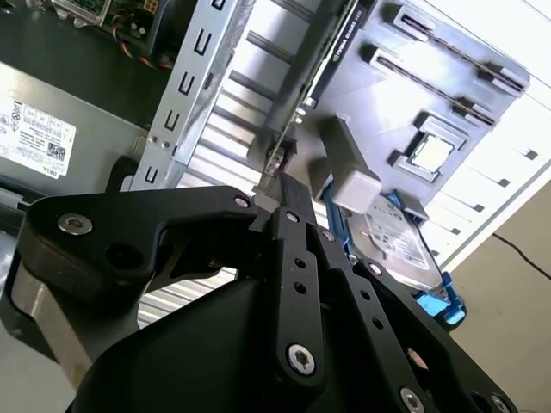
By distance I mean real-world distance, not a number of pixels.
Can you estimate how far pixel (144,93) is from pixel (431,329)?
The distance is about 0.231 metres.
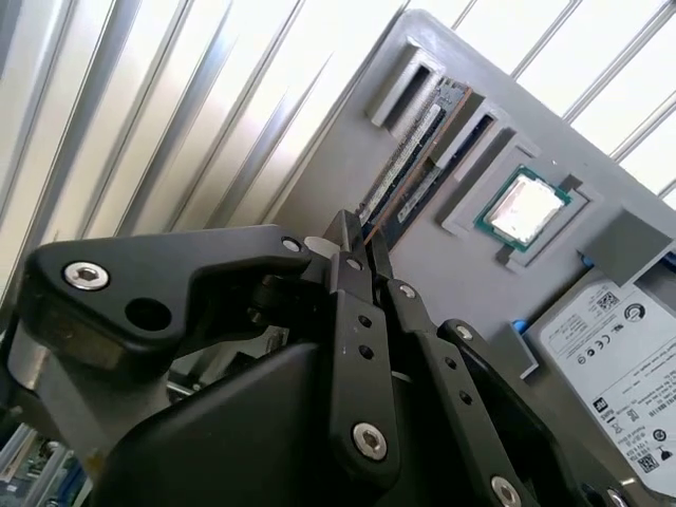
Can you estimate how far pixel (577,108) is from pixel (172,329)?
The distance is about 0.222 metres.
